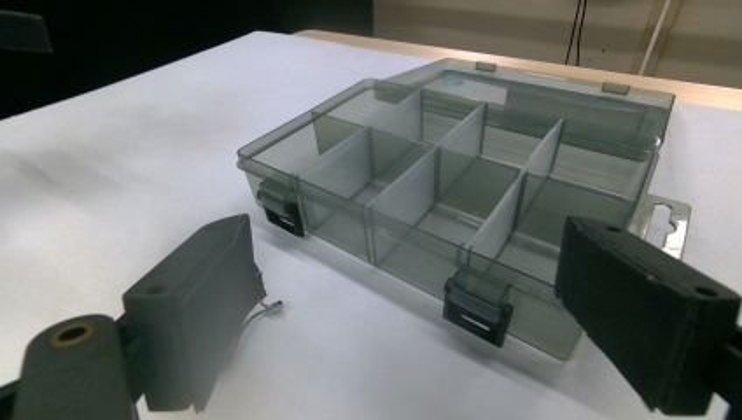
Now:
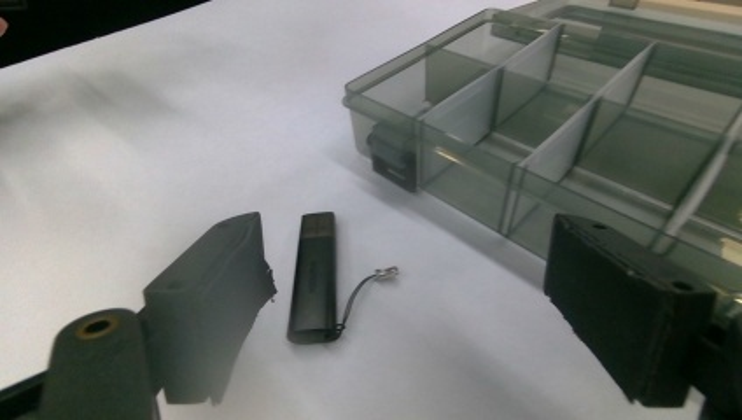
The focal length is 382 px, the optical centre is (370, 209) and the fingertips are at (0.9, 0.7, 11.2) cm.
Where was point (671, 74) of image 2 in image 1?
[503, 125]
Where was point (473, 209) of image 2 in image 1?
[350, 246]
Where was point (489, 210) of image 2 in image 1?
[359, 246]
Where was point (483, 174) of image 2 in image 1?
[345, 215]
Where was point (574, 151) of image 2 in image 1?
[432, 190]
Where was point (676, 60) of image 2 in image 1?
[505, 115]
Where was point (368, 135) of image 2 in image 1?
[257, 191]
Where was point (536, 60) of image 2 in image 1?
[404, 119]
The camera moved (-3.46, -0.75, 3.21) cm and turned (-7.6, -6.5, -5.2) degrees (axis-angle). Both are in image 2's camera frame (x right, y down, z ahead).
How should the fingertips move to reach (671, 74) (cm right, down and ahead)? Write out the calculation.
Same point in image 1: (503, 125)
Lens distortion: small
With the camera's turn undone = (503, 125) rotated by (7.6, 6.5, 5.2) degrees = (570, 80)
Parallax in x = 570 - 671 = -101 px
Pixels from centre = 570 - 370 = 200 px
Depth = (focal length * move right - pixels from centre * move ahead) / parallax = (382 * (-3.46) - 200 * 3.21) / (-101) = (-1321.72 - 642) / (-101) = -1963.72 / (-101) = 19.4 cm
Right of the camera: about 15.5 cm
Down from the camera: about -6.9 cm
From the fingertips = (right, down, depth) - fingertips = (15.5, -6.9, 19.4) - (0.9, 0.7, 11.2) = (14.6, -7.6, 8.2) cm
Between the fingers? no
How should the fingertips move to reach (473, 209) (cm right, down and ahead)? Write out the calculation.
Same point in image 1: (350, 246)
Lens distortion: small
With the camera's turn undone = (350, 246) rotated by (7.6, 6.5, 5.2) degrees = (392, 195)
Parallax in x = 392 - 473 = -81 px
Pixels from centre = 392 - 370 = 22 px
Depth = (focal length * move right - pixels from centre * move ahead) / parallax = (382 * (-3.46) - 22 * 3.21) / (-81) = (-1321.72 - 70.62) / (-81) = -1392.34 / (-81) = 17.2 cm
Right of the camera = (x - centre x) * depth / focal length = (473 - 370) * 17.2 / 382 = 4.6 cm
Down from the camera = (y - centre y) * depth / focal length = (209 - 209) * 17.2 / 382 = 0.0 cm
From the fingertips = (right, down, depth) - fingertips = (4.6, 0.0, 17.2) - (0.9, 0.7, 11.2) = (3.7, -0.7, 6.0) cm
Between the fingers? no
